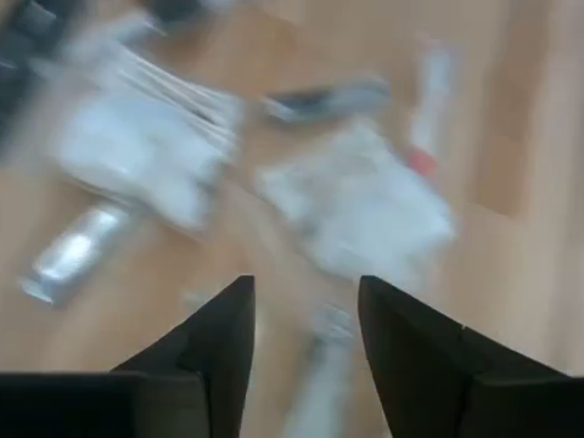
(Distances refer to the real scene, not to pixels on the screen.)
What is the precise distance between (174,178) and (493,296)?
19.3 centimetres

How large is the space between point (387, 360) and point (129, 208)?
0.534 feet

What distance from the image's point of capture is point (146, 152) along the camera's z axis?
187 mm

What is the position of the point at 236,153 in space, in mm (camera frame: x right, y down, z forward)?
(-32, -37, 225)

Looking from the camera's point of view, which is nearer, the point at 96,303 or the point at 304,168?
the point at 96,303

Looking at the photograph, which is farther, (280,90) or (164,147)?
(280,90)

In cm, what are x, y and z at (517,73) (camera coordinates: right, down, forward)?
(16.2, -10.4, 28.8)

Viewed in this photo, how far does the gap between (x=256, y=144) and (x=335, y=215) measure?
0.208 ft

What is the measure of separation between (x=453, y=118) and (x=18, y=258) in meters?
0.268

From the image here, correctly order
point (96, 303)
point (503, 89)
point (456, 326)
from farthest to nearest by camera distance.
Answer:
point (503, 89) > point (96, 303) > point (456, 326)

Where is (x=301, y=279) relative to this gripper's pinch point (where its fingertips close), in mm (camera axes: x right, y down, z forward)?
(-1, 12, 103)

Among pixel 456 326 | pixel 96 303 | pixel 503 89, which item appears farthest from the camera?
pixel 503 89

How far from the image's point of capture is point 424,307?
8.5 cm

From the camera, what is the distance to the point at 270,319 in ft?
0.672

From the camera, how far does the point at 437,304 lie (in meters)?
0.227

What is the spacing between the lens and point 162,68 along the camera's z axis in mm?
229

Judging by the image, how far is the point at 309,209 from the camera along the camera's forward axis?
214 mm

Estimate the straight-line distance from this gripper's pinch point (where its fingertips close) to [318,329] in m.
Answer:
0.106

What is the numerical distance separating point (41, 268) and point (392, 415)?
7.06 inches

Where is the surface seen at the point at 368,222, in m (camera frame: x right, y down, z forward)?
(0.040, 0.002, 0.209)

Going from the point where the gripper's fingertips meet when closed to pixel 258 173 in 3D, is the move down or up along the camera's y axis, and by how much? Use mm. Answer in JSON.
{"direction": "up", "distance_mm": 46}

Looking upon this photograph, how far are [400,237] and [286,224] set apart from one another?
6.1 cm

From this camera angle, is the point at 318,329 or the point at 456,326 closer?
the point at 456,326

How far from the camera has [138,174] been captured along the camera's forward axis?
183mm

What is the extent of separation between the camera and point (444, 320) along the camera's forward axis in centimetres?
7.8

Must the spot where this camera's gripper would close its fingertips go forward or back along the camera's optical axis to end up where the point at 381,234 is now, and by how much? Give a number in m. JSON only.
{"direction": "forward", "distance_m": 0.097}

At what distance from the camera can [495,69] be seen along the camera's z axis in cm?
28.5
